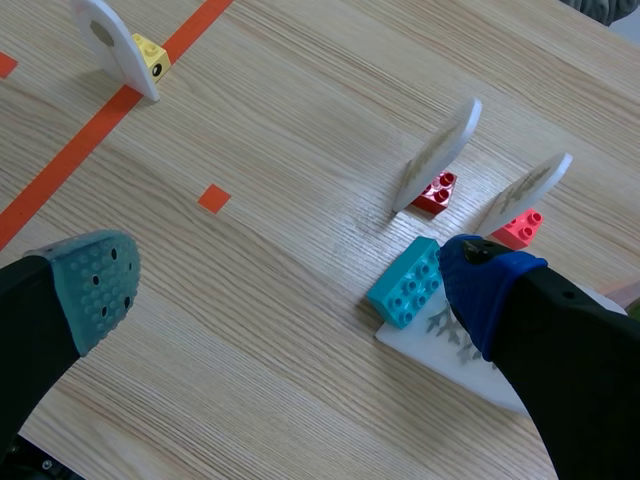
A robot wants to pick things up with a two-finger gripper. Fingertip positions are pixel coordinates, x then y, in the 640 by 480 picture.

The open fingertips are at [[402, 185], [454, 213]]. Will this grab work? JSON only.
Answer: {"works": false, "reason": "misses"}

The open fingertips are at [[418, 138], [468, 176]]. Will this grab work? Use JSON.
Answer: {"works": true}

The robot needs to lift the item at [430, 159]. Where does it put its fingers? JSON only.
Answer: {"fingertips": [[427, 136], [470, 155]]}

